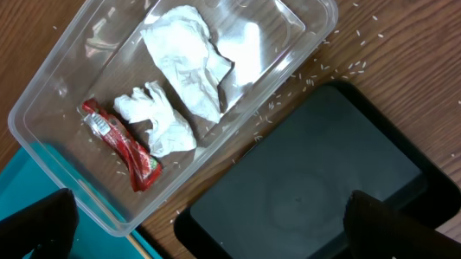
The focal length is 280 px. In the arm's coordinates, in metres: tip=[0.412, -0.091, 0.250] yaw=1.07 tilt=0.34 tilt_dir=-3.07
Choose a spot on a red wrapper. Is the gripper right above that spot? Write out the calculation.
Red wrapper: at (109, 129)
Where the gripper would land: (244, 114)
Error right in the picture ≈ -0.180 m
Error up in the picture ≈ -0.040 m
Picture right, in the arm's axes = (cos(yaw), sin(yaw)) = (cos(1.07), sin(1.07)) = (0.480, 0.877)
Picture up, in the arm's axes = (-sin(yaw), cos(yaw)) = (-0.877, 0.480)
Move = error right · picture right + error up · picture up = -0.180 · (0.480, 0.877) + (-0.040) · (-0.877, 0.480) = (-0.051, -0.177) m
Target = tip + move = (0.412, -0.091) + (-0.051, -0.177) = (0.361, -0.268) m
Distance to move = √((-0.051)² + (-0.177)²) = 0.184 m
Lined up (within 0.02 m)? 0.184 ≥ 0.02, so no
